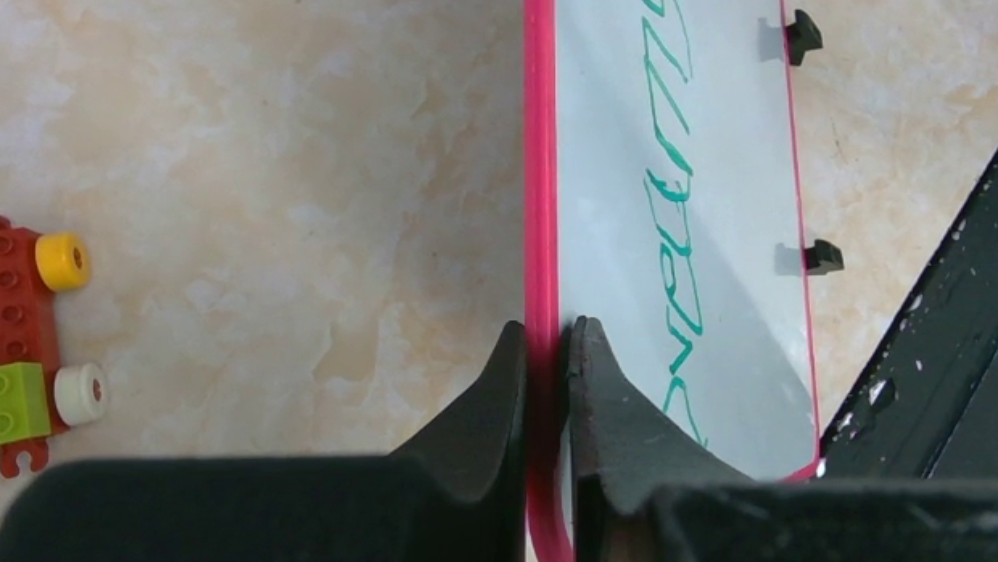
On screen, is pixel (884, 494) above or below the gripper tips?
Below
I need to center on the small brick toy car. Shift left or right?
Left
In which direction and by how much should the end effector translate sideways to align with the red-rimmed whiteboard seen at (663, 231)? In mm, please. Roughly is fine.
Right: 32 mm
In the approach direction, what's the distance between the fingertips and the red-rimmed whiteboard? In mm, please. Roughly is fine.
About 54 mm
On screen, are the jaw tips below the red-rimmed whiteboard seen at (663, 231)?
Yes
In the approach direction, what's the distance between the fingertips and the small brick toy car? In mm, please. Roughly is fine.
About 54 mm
